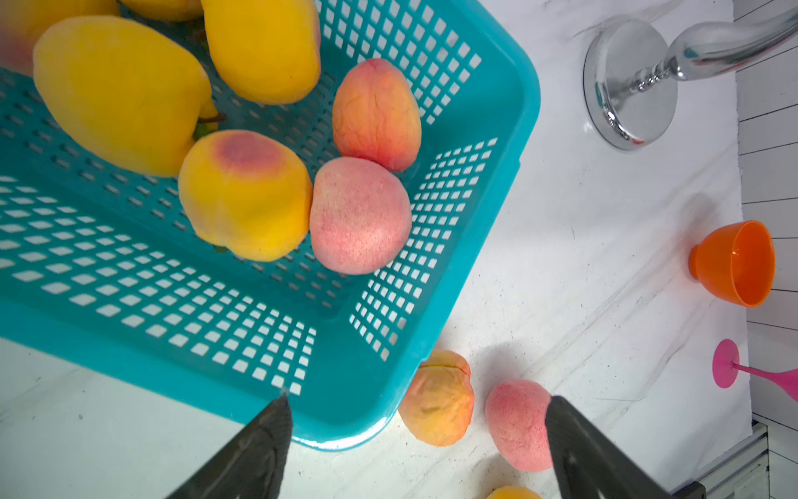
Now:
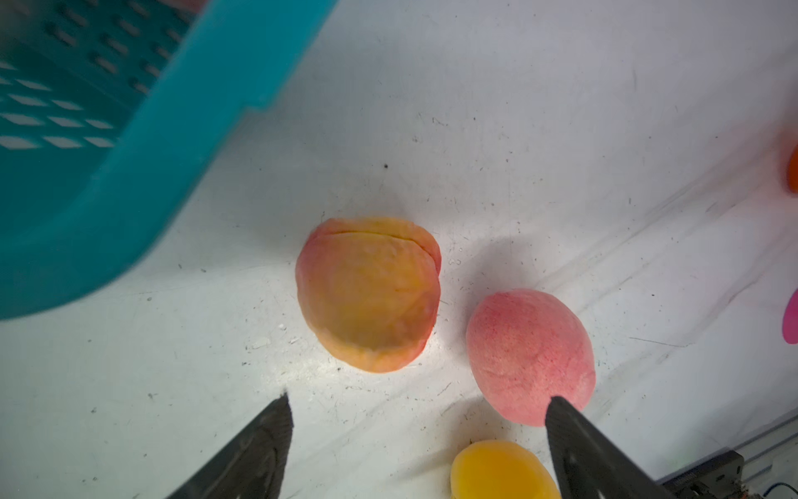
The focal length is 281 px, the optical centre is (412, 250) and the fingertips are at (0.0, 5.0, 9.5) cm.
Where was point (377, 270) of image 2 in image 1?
[442, 389]
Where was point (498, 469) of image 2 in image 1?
out of view
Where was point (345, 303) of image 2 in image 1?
[427, 410]
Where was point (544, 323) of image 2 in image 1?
[532, 405]
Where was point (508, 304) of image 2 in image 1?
[510, 393]
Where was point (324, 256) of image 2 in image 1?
[416, 384]
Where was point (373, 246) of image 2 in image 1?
[438, 376]
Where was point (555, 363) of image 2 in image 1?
[541, 430]
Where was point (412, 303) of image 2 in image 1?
[458, 404]
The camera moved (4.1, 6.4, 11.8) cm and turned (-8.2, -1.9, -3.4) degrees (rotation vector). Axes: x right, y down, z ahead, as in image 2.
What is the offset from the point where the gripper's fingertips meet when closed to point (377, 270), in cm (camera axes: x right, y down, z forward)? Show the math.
Match in image 1: (442, 389)
Lens distortion: small, but non-square pixels can throw off triangulation
Depth by eye ≈ 11.2 cm
Right of the camera = (x - centre x) × depth / focal length = (377 - 412) × 11.2 / 281 = -1.4 cm
Down from the camera = (y - centre y) × depth / focal length = (270 - 250) × 11.2 / 281 = 0.8 cm
From the fingertips = (right, down, depth) - fingertips = (-1.4, 0.8, 11.2) - (0.0, 5.0, 9.5) = (-1.4, -4.2, 1.7) cm
Between the fingers? no
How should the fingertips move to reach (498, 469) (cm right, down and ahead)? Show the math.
Match in image 1: out of view, so can't triangulate
Depth by eye ≈ 18.1 cm
Right of the camera ≈ 5.5 cm
Down from the camera ≈ 13.2 cm
From the fingertips = (right, down, depth) - fingertips = (5.5, 13.2, 18.1) - (0.0, 5.0, 9.5) = (5.5, 8.2, 8.6) cm
Between the fingers? no
